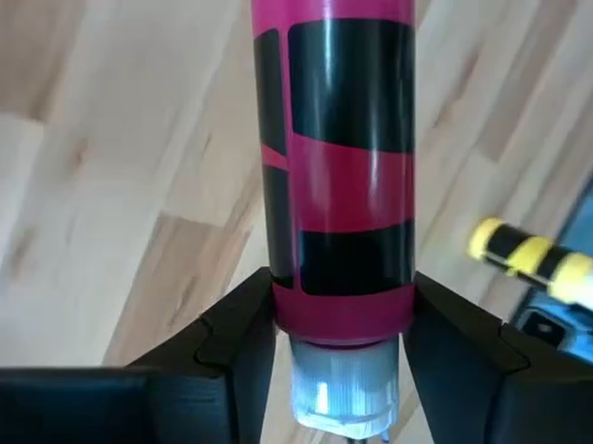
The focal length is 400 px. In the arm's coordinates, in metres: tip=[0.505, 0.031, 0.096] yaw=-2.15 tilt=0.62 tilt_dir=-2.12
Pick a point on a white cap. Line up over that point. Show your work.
White cap: pixel (345, 378)
Where the gripper would land: (218, 220)
Error right in the picture ~ -0.016 m, ignoring height (the point only appears right of the landing spot because of the viewpoint)
Error up in the picture ~ -0.005 m
Picture right, in the arm's axes = (cos(yaw), sin(yaw)) = (cos(-2.15), sin(-2.15)) = (-0.547, -0.837)
Picture up, in the arm's axes = (-sin(yaw), cos(yaw)) = (0.837, -0.547)
Move = error right * picture right + error up * picture up = -0.016 * (-0.547, -0.837) + (-0.005) * (0.837, -0.547) = (0.005, 0.016) m
New position = tip + move = (0.505, 0.031) + (0.005, 0.016) = (0.510, 0.047) m
Distance to move = sqrt(0.005**2 + 0.016**2) = 0.017 m
Lined up before the move (within 0.02 m)? 0.017 < 0.02, so yes
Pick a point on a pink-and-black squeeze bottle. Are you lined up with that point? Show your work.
Pink-and-black squeeze bottle: pixel (331, 43)
Where the gripper would land: (218, 220)
Error right in the picture ~ -0.014 m, ignoring height (the point only appears right of the landing spot because of the viewpoint)
Error up in the picture ~ 0.061 m
Picture right, in the arm's axes = (cos(yaw), sin(yaw)) = (cos(-2.15), sin(-2.15)) = (-0.547, -0.837)
Picture up, in the arm's axes = (-sin(yaw), cos(yaw)) = (0.837, -0.547)
Move = error right * picture right + error up * picture up = -0.014 * (-0.547, -0.837) + 0.061 * (0.837, -0.547) = (0.059, -0.022) m
New position = tip + move = (0.505, 0.031) + (0.059, -0.022) = (0.564, 0.009) m
Distance to move = sqrt(0.059**2 + (-0.022)**2) = 0.063 m
Lined up (within 0.02 m)? 0.063 >= 0.02, so no
